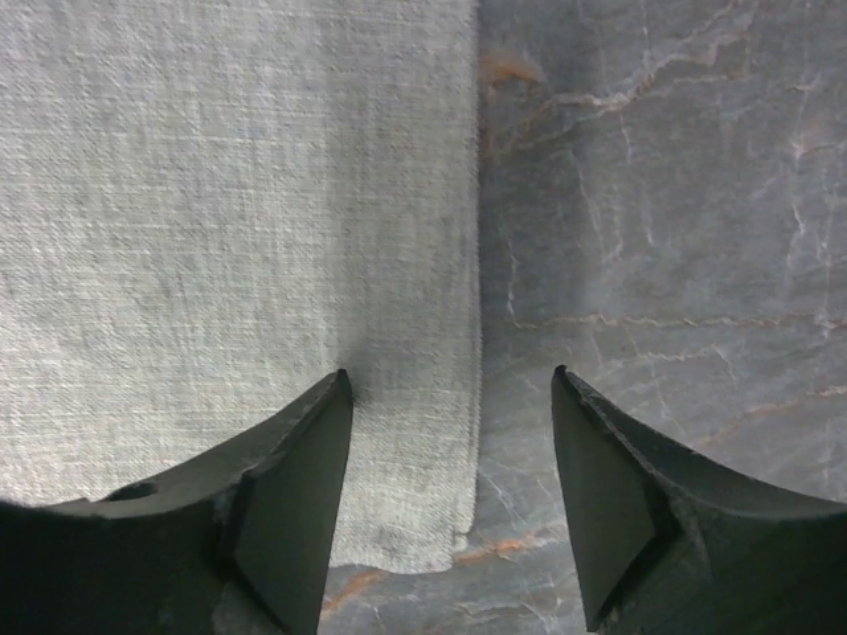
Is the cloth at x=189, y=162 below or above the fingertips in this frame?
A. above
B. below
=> A
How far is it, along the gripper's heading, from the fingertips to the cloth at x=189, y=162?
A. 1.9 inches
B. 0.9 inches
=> B
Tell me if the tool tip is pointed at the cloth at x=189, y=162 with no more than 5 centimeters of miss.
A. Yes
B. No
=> B
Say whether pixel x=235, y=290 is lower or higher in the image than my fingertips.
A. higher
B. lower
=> A
